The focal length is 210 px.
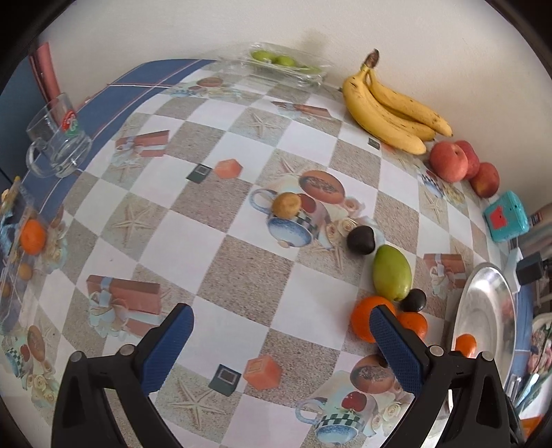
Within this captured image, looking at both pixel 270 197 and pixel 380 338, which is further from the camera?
pixel 270 197

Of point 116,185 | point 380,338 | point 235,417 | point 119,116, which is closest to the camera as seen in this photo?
point 380,338

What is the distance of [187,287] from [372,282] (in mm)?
173

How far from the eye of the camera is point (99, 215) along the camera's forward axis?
0.176 m

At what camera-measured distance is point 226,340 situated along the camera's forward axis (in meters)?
0.156

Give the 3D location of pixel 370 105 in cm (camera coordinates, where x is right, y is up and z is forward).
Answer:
(14.1, 21.4, 25.8)

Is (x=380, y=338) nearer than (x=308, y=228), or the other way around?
(x=380, y=338)

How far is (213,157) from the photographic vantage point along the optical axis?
222mm

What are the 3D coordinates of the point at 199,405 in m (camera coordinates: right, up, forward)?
(-0.067, -0.137, 0.130)

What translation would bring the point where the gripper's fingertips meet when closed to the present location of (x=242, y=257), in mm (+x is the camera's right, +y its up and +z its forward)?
(-33, 21, 54)

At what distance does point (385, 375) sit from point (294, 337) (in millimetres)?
104

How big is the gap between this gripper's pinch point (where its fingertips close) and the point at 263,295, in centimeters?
4.8

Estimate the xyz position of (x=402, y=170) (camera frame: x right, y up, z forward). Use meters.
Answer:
(0.178, 0.106, 0.258)

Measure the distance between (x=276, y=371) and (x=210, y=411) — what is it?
6.9 centimetres

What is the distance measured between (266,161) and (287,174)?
0.030 metres

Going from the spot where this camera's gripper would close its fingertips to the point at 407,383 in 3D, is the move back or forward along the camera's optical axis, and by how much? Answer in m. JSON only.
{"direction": "back", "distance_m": 0.070}

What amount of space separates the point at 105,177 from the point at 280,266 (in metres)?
0.249

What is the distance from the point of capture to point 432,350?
6.2 cm

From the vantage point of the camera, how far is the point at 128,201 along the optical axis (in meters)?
0.188

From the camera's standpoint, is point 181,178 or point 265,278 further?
point 181,178

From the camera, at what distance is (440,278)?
20.5 cm

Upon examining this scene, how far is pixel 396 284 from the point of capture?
16.1 centimetres

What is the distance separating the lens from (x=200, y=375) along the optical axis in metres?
0.141

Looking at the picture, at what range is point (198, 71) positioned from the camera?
1.020ft

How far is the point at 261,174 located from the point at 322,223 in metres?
0.084

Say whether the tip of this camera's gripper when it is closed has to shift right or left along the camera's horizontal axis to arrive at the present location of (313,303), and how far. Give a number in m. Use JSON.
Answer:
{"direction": "right", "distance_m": 0.030}

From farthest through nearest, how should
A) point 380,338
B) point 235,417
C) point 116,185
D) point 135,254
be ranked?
point 116,185 > point 135,254 > point 235,417 > point 380,338
